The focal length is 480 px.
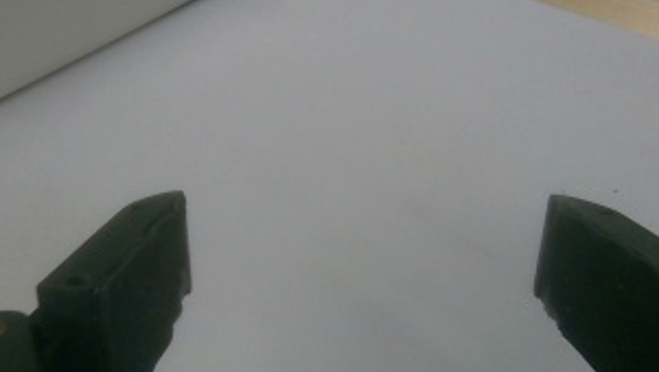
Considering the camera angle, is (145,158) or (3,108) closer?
(145,158)

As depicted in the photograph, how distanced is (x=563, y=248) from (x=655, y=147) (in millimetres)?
220

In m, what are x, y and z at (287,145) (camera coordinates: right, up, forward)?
(-0.025, 0.024, 0.281)

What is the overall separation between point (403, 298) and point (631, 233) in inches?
5.56

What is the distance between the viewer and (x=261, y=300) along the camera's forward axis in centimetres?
21.6

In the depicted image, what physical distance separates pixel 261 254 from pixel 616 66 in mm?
256

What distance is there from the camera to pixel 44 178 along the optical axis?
0.276 metres

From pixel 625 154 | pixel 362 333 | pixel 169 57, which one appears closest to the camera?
pixel 362 333

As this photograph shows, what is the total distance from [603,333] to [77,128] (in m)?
0.312

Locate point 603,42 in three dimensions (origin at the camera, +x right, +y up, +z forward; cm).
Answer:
(18.7, 9.8, 32.7)

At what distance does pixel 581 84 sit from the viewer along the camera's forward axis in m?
0.301

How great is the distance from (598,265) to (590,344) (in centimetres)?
1.4

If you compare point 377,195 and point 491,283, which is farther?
point 377,195

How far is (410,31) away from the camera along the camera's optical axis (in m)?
0.351

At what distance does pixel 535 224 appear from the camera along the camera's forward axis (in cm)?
23.4

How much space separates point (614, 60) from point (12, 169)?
387mm

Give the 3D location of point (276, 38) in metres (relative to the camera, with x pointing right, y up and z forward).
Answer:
(-0.040, 0.111, 0.356)

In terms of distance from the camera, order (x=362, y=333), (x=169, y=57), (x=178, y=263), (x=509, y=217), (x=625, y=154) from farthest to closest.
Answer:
(x=169, y=57), (x=625, y=154), (x=509, y=217), (x=362, y=333), (x=178, y=263)

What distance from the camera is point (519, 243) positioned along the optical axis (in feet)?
0.747

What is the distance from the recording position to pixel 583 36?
0.334 m

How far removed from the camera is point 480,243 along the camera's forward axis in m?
0.229

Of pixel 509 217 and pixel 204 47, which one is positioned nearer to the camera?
pixel 509 217

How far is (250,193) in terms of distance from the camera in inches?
10.18
